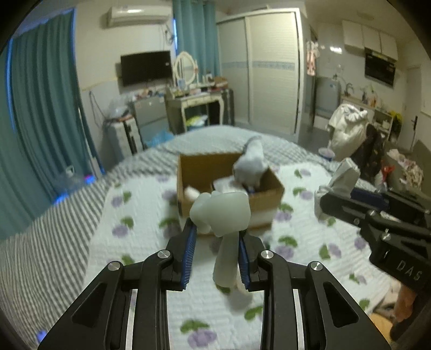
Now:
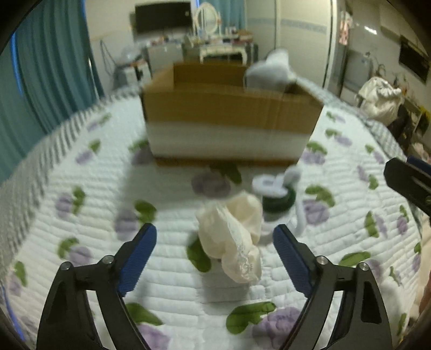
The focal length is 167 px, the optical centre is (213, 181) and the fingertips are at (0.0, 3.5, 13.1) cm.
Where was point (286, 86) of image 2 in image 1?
[261, 173]
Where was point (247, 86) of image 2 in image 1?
[235, 176]
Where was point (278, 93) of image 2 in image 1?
[256, 179]
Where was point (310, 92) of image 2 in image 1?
[279, 179]
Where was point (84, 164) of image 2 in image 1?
[122, 237]
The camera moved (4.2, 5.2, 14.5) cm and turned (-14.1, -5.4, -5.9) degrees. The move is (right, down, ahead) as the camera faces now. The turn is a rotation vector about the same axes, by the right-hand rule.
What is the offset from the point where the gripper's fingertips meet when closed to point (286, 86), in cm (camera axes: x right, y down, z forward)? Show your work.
Same point in image 1: (261, 173)
Lens distortion: too large to triangulate
Estimated depth: about 20.8 cm
Right of the camera: about 11.2 cm
Down from the camera: about -14.6 cm
From the fingertips = (right, down, depth) - fingertips = (11.2, -14.6, 20.8) - (0.0, 3.5, 13.1) = (11.2, -18.1, 7.7) cm
Between the fingers? no
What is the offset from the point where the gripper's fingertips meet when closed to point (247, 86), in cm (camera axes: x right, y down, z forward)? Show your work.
Same point in image 1: (235, 176)
Lens distortion: too large to triangulate
Estimated depth: about 23.6 cm
Right of the camera: about 5.5 cm
Down from the camera: about -15.3 cm
From the fingertips = (right, down, depth) - fingertips = (5.5, -15.3, 23.6) - (0.0, 3.5, 13.1) = (5.5, -18.8, 10.5) cm
Between the fingers? no
